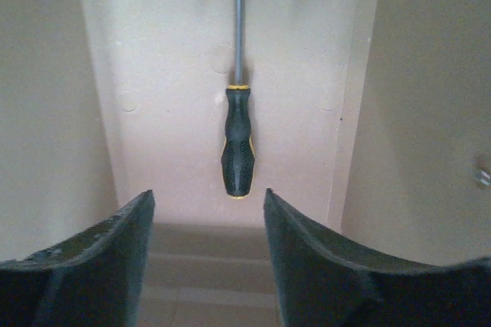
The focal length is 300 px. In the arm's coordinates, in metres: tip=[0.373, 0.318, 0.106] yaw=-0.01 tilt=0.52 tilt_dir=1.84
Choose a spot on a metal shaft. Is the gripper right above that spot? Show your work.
Metal shaft: at (238, 24)
Going straight down, the gripper lands at: (224, 149)
Offset right in the image ~ 0.005 m
Offset up in the image ~ 0.084 m
Image right, in the arm's axes = (cos(yaw), sin(yaw)) = (cos(-0.01), sin(-0.01)) = (1.000, -0.010)
Image up, in the arm's axes = (-sin(yaw), cos(yaw)) = (0.010, 1.000)
Move = offset right * image right + offset up * image up = 0.005 * (1.000, -0.010) + 0.084 * (0.010, 1.000) = (0.006, 0.084) m
Goal = tip + move = (0.373, 0.318) + (0.006, 0.084) = (0.379, 0.402) m
Distance to move = sqrt(0.006**2 + 0.084**2) = 0.084 m
Lined up (within 0.02 m)? 0.084 >= 0.02, so no
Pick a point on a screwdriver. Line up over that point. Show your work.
Screwdriver: at (238, 159)
Going straight down, the gripper lands at: (224, 149)
Offset right in the image ~ 0.010 m
Offset up in the image ~ -0.007 m
Image right, in the arm's axes = (cos(yaw), sin(yaw)) = (cos(-0.01), sin(-0.01)) = (1.000, -0.010)
Image up, in the arm's axes = (-sin(yaw), cos(yaw)) = (0.010, 1.000)
Move = offset right * image right + offset up * image up = 0.010 * (1.000, -0.010) + (-0.007) * (0.010, 1.000) = (0.010, -0.007) m
Goal = tip + move = (0.373, 0.318) + (0.010, -0.007) = (0.383, 0.311) m
Distance to move = sqrt(0.010**2 + (-0.007)**2) = 0.012 m
Lined up to begin with (within 0.02 m)? 0.012 < 0.02, so yes
